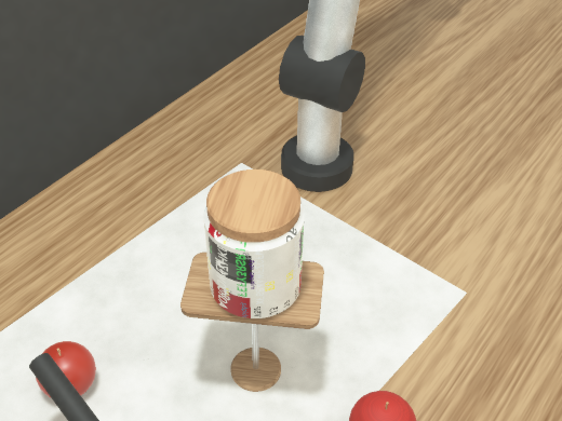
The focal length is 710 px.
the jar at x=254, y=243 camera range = 592 millimetres
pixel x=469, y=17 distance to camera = 1381 millimetres
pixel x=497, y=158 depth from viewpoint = 1071 millimetres
